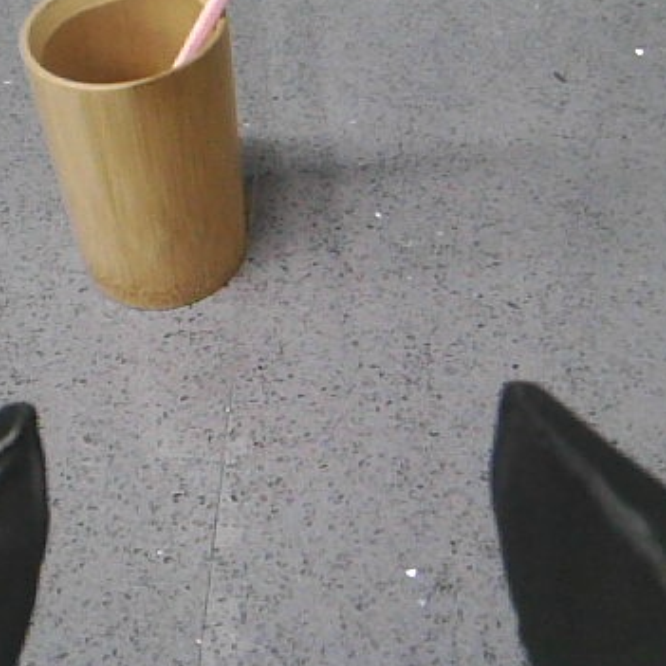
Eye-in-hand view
Right now, the bamboo holder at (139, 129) is 24 cm from the gripper tips.
